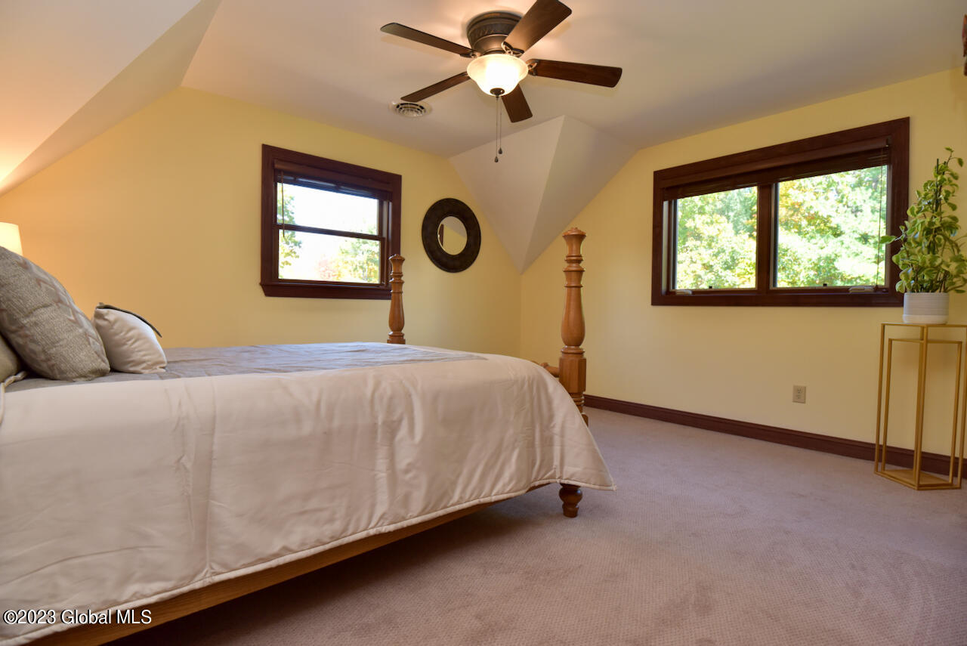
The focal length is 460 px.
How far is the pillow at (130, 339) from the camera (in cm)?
141.0
